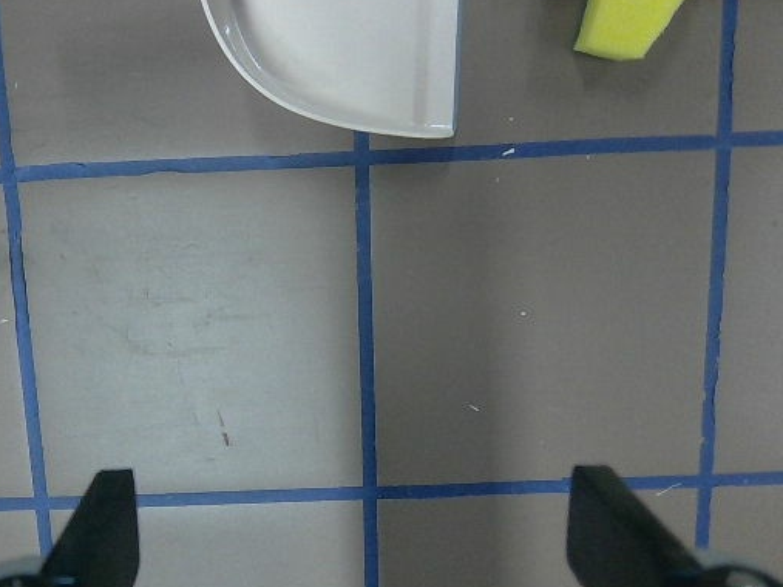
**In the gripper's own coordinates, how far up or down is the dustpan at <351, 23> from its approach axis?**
5.9 inches up

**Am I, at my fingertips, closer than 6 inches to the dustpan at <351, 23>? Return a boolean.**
false

